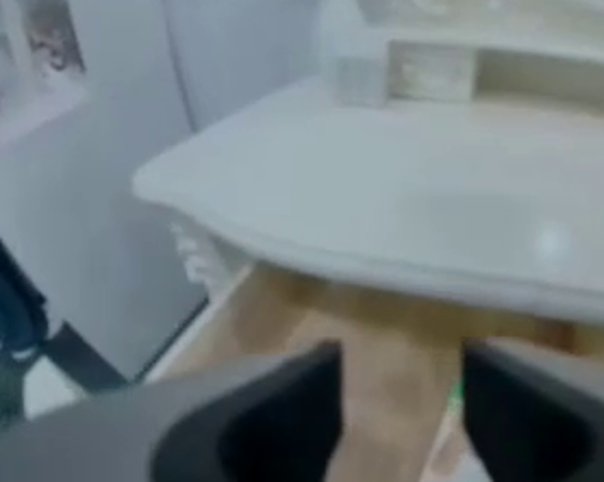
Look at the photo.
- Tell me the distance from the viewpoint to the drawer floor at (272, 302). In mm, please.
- 326 millimeters or so.
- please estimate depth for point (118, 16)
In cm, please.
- Looks like 66.0 centimeters.
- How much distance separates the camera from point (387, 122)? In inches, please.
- I'd estimate 13.6 inches.
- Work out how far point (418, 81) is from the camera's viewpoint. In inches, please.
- I'd estimate 14.4 inches.
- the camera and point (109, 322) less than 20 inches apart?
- No.
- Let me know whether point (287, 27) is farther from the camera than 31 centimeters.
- Yes.
